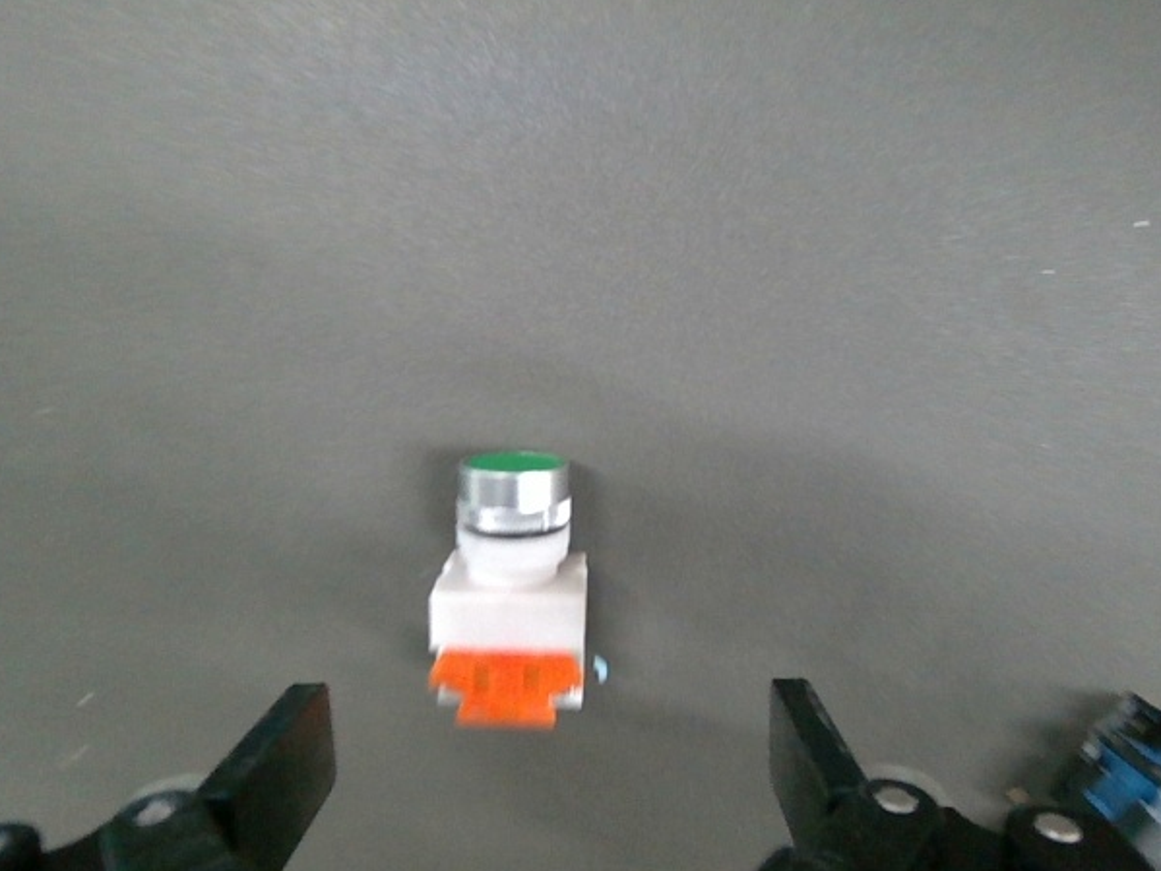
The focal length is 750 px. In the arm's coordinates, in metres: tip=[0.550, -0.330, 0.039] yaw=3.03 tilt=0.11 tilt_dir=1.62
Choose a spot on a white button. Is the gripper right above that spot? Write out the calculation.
White button: pixel (508, 588)
Going straight down, the gripper lands at: (556, 691)
Gap right in the picture ≈ -0.011 m
Gap up in the picture ≈ 0.025 m
Picture right, in the arm's axes = (cos(yaw), sin(yaw)) = (cos(3.03), sin(3.03)) = (-0.994, 0.111)
Picture up, in the arm's axes = (-sin(yaw), cos(yaw)) = (-0.111, -0.994)
Move = gap right · picture right + gap up · picture up = -0.011 · (-0.994, 0.111) + 0.025 · (-0.111, -0.994) = (0.008, -0.026) m
Goal = tip + move = (0.550, -0.330) + (0.008, -0.026) = (0.558, -0.356) m
Distance to move = √(0.008² + (-0.026)²) = 0.027 m
Lined up (within 0.02 m)? 0.027 ≥ 0.02, so no
